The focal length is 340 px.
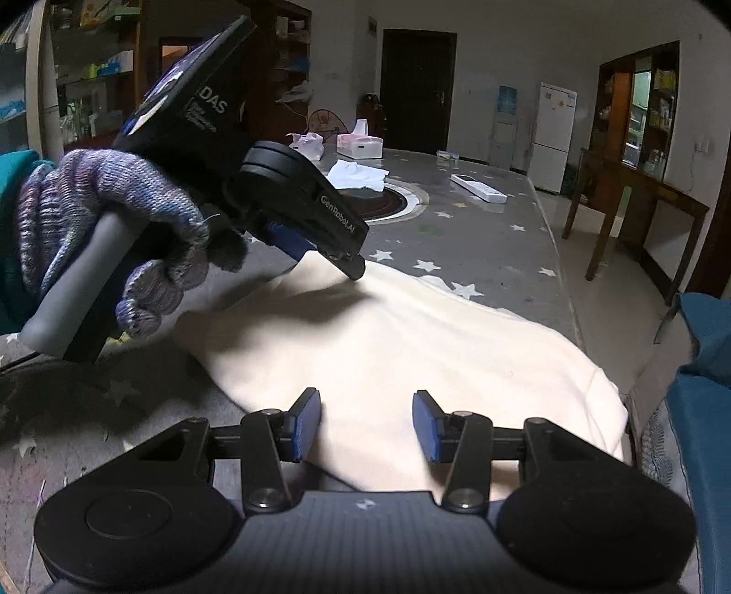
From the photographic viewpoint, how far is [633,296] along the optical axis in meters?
1.76

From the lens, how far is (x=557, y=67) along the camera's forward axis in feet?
10.10

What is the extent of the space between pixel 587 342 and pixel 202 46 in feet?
5.52

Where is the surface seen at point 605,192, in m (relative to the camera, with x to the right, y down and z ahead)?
(2.964, -1.532, 3.211)

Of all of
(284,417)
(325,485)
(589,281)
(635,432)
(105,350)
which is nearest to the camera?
(284,417)

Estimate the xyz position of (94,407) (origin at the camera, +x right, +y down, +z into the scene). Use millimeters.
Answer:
(-176, 59, 163)

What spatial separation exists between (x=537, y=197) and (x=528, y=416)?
662 mm

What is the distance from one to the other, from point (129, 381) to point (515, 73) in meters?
5.10

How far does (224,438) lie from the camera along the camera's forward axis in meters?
0.09

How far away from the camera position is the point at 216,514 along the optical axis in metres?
0.05

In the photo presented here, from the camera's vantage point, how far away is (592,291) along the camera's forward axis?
174.6 centimetres

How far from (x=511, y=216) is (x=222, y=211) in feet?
1.57

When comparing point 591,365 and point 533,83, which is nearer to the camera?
point 591,365

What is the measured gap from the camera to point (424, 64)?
376.4 centimetres

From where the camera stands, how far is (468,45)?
3387 millimetres

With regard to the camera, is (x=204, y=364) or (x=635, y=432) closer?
(x=204, y=364)

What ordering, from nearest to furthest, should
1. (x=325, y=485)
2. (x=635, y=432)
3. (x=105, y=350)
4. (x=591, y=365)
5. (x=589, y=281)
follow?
(x=325, y=485) < (x=591, y=365) < (x=105, y=350) < (x=635, y=432) < (x=589, y=281)

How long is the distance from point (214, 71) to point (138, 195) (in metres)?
0.06

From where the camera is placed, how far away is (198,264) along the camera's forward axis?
0.15 metres

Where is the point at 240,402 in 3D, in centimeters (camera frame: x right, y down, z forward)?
(-6.8, 4.7, 17.3)

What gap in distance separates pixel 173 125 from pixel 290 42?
4418mm

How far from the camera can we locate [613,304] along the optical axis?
1.65m

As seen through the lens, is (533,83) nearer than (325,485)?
No
